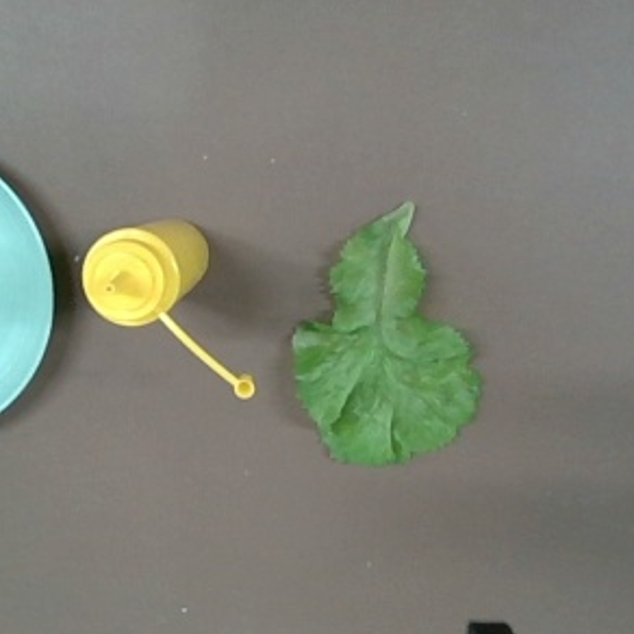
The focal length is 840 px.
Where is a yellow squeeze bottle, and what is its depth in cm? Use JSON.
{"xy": [140, 270], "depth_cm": 39.5}
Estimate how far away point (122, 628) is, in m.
0.60
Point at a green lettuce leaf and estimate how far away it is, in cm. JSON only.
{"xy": [387, 374], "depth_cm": 54.6}
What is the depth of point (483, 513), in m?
0.57
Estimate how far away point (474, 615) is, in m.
0.59
